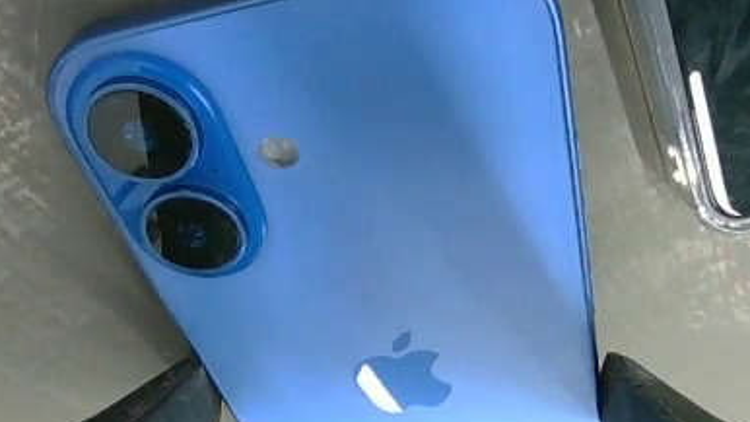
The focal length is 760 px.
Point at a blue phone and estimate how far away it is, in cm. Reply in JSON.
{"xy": [329, 156], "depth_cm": 10.8}
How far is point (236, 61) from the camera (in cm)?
9.9
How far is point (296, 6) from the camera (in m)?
0.094
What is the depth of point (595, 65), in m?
0.125
